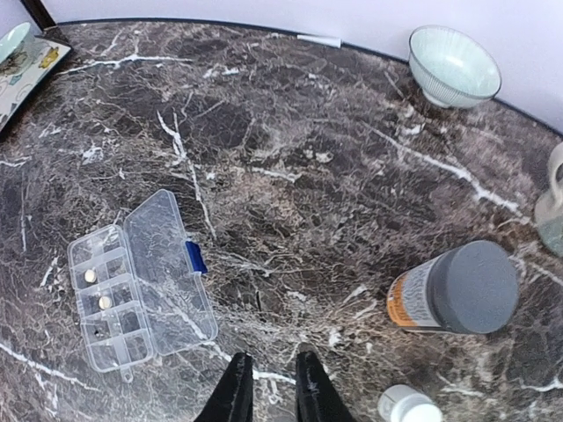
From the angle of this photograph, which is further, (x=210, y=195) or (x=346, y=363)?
(x=210, y=195)

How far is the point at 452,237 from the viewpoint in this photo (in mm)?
247

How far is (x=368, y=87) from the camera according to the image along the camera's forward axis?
0.312 meters

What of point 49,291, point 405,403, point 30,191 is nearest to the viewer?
point 405,403

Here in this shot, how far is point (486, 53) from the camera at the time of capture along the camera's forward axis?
0.256 m

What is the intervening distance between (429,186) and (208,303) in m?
0.231

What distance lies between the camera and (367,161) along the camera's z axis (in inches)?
10.99

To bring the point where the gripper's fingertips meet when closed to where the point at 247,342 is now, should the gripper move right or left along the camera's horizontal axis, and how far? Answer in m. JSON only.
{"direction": "left", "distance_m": 0.021}

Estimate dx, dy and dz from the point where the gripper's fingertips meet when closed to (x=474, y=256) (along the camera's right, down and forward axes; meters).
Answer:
(0.107, -0.028, 0.042)

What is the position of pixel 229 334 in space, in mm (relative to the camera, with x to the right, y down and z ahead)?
(-36, 101, 232)

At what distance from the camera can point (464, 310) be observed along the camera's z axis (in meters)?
0.127

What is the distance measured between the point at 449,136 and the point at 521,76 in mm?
161

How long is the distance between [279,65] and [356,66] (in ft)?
0.306

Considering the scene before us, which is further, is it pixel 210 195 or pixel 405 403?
pixel 210 195

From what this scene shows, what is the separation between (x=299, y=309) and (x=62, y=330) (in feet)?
0.780

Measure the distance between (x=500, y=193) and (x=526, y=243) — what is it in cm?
6.1

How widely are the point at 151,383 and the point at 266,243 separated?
163 millimetres

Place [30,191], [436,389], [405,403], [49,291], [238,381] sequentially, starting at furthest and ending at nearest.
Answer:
1. [30,191]
2. [49,291]
3. [436,389]
4. [405,403]
5. [238,381]

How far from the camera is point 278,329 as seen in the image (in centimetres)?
23.2

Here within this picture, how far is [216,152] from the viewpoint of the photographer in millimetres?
292

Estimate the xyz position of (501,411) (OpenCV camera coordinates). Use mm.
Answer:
(217, 190, 184)

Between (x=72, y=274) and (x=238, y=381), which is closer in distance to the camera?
(x=238, y=381)

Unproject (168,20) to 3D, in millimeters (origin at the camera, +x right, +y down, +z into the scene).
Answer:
(-166, -304, 394)

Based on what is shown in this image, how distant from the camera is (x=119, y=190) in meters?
0.286

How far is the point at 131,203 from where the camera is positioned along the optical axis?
279 mm

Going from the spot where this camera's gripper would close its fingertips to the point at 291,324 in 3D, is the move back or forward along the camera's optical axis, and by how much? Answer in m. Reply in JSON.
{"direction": "forward", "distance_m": 0.139}

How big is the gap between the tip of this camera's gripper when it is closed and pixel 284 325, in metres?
0.145
